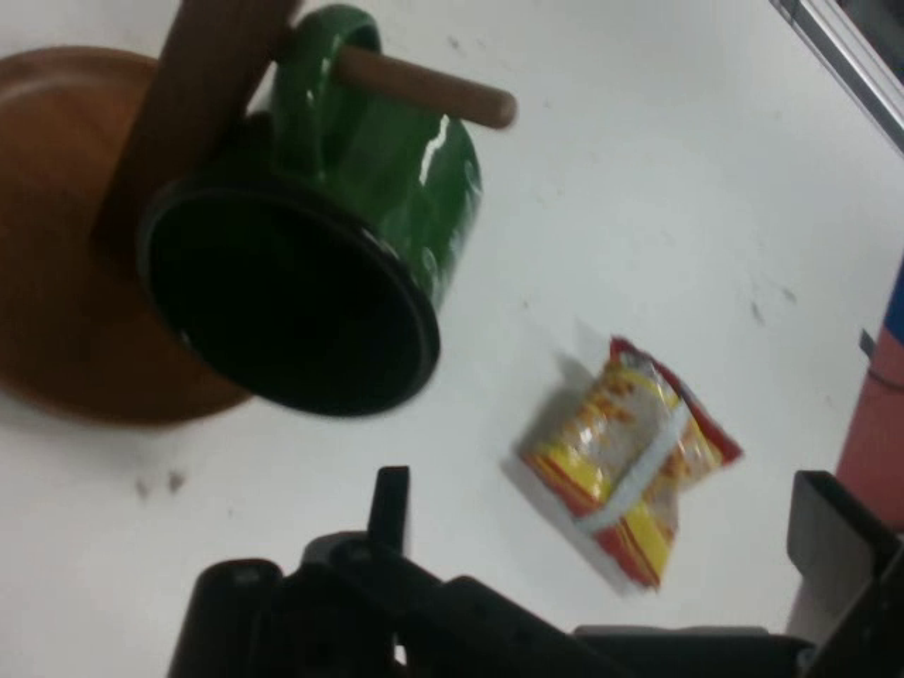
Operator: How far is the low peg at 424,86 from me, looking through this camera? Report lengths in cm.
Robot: It's 20.9 cm away.
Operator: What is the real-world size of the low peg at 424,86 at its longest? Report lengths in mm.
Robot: Around 47 mm, longest side.
